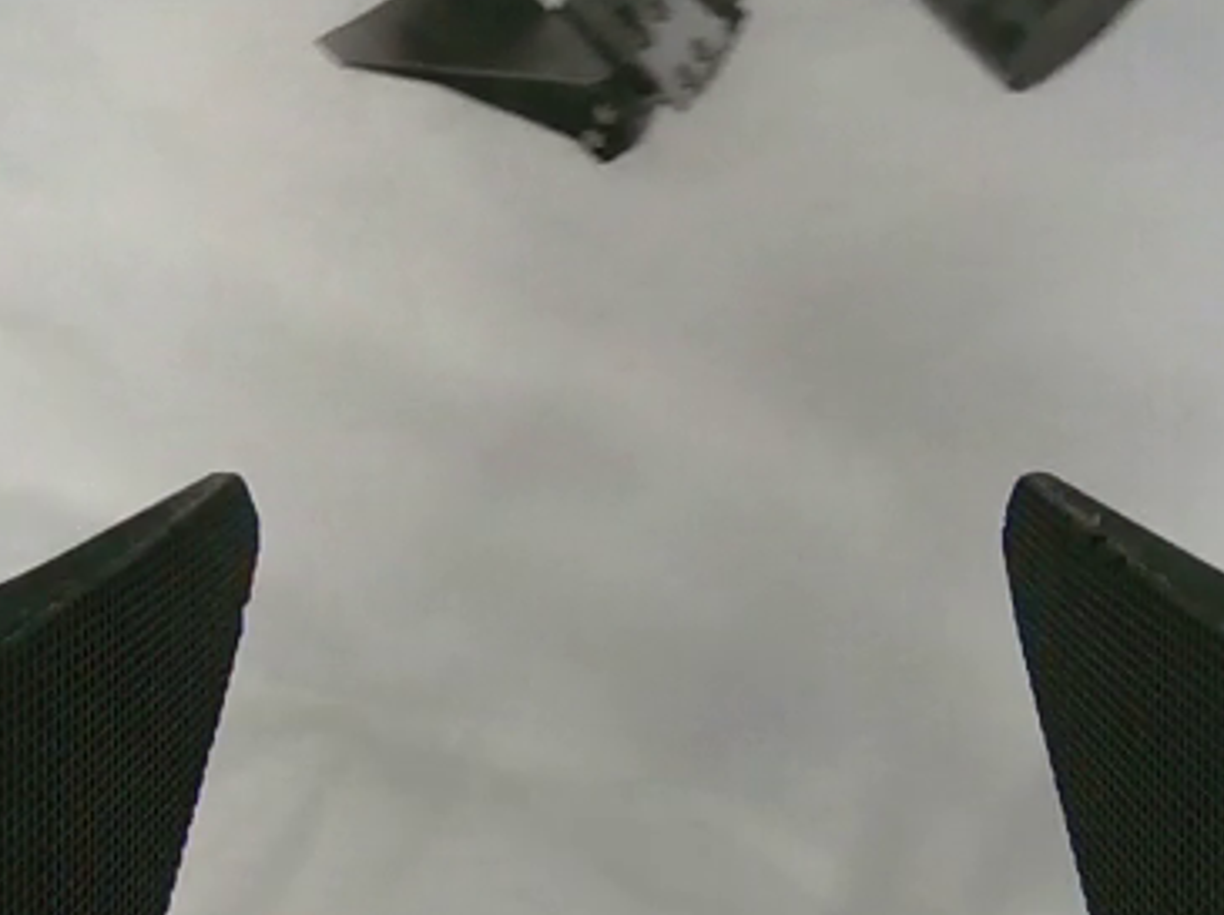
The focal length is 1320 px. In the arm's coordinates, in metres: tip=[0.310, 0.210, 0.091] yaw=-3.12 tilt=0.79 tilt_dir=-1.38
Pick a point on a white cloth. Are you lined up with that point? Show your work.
White cloth: pixel (632, 806)
Going straight down, the gripper lands at: (714, 404)
Offset right in the picture ≈ -0.015 m
Offset up in the picture ≈ -0.075 m
Picture right, in the arm's axes = (cos(yaw), sin(yaw)) = (cos(-3.12), sin(-3.12)) = (-1.000, -0.022)
Picture up, in the arm's axes = (-sin(yaw), cos(yaw)) = (0.022, -1.000)
Move = offset right × picture right + offset up × picture up = -0.015 × (-1.000, -0.022) + (-0.075) × (0.022, -1.000) = (0.013, 0.075) m
Goal = tip + move = (0.310, 0.210) + (0.013, 0.075) = (0.323, 0.285) m
Distance to move = √(0.013² + 0.075²) = 0.076 m
Lined up (within 0.02 m)? 0.076 ≥ 0.02, so no
